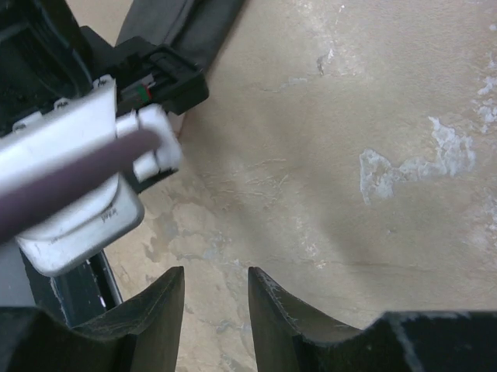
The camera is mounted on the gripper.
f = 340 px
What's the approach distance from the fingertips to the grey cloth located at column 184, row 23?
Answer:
It's 18.5 cm.
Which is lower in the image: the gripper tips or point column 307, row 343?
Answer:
Point column 307, row 343 is lower in the image.
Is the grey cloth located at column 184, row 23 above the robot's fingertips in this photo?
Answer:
Yes.
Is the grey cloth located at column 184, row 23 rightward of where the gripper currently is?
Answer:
no
